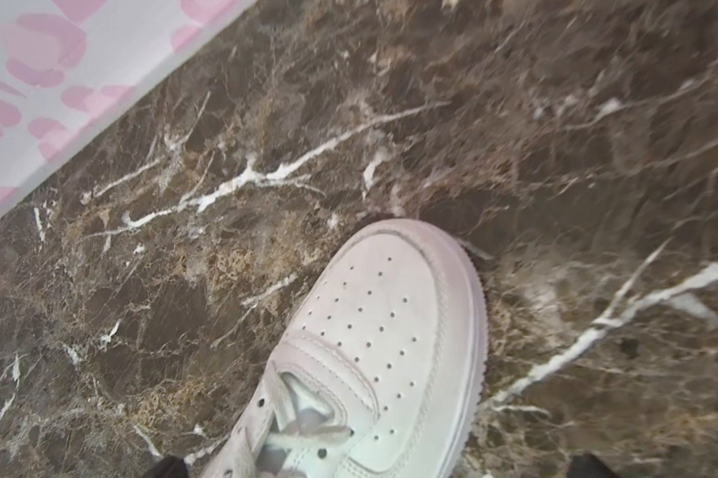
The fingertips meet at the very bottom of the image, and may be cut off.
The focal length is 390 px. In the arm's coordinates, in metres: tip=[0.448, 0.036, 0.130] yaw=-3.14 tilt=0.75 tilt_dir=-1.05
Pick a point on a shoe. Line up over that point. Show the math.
Shoe: pixel (363, 388)
Where the gripper would land: (449, 412)
Gap right in the image ≈ -0.030 m
Gap up in the image ≈ 0.010 m
Image right, in the arm's axes = (cos(yaw), sin(yaw)) = (cos(-3.14), sin(-3.14)) = (-1.000, -0.002)
Image up, in the arm's axes = (-sin(yaw), cos(yaw)) = (0.002, -1.000)
Move = gap right × image right + gap up × image up = -0.030 × (-1.000, -0.002) + 0.010 × (0.002, -1.000) = (0.030, -0.010) m
Target = tip + move = (0.448, 0.036) + (0.030, -0.010) = (0.478, 0.026) m
Length of the move = √(0.030² + (-0.010)²) = 0.032 m
Lined up before the move (within 0.02 m)? 0.032 ≥ 0.02, so no
